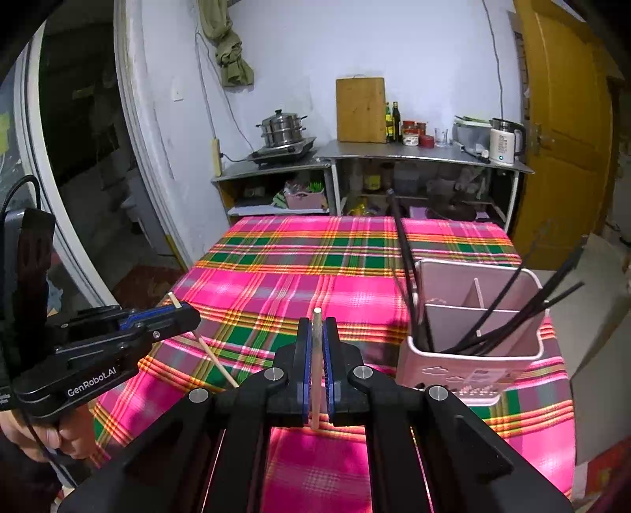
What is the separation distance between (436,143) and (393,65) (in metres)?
0.571

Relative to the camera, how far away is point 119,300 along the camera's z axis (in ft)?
5.142

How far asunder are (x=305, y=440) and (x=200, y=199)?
1394 millimetres

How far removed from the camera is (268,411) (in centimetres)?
6.4

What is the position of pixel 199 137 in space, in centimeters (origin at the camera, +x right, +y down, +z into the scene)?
(-67.1, -74.2, 115.9)

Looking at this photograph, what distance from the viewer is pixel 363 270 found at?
0.444 metres

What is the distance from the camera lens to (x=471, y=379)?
188 mm

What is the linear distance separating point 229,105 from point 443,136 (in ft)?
4.649

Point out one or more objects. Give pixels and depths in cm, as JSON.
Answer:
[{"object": "steel counter", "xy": [418, 152], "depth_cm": 108.4}, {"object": "pink utensil holder", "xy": [473, 336], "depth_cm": 19.6}, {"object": "wooden cutting board", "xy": [361, 109], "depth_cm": 126.3}, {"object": "steamer pot", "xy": [282, 128], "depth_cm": 121.9}, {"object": "white kettle", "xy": [503, 145], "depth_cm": 80.2}]

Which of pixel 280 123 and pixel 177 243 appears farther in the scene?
pixel 177 243

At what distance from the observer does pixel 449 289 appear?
9.56 inches

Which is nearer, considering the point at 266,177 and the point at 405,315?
the point at 405,315

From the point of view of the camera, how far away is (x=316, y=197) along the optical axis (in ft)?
4.217

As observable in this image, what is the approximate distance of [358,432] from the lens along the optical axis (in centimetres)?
22.5

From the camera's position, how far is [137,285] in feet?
5.557

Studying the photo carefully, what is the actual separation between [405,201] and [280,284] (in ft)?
4.244

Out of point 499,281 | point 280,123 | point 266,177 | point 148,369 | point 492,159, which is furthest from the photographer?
point 266,177

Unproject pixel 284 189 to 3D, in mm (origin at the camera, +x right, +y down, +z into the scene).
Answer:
(-188, -473, 1453)
